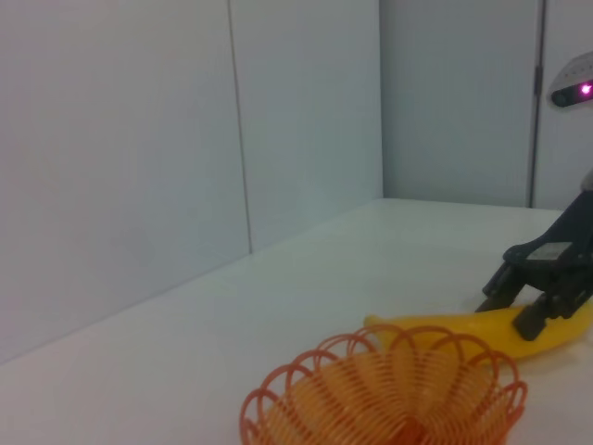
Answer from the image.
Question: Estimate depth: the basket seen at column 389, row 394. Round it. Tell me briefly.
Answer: The basket seen at column 389, row 394 sits 0.36 meters from the camera.

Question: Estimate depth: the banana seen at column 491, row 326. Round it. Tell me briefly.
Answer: The banana seen at column 491, row 326 sits 0.42 meters from the camera.

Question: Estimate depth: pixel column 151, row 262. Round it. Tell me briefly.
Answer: Pixel column 151, row 262 sits 0.61 meters from the camera.

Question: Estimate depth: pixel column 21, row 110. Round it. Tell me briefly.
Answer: Pixel column 21, row 110 sits 0.47 meters from the camera.

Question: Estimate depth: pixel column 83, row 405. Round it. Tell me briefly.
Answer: Pixel column 83, row 405 sits 0.42 meters from the camera.

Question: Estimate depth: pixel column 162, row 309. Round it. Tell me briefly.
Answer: Pixel column 162, row 309 sits 0.59 meters from the camera.

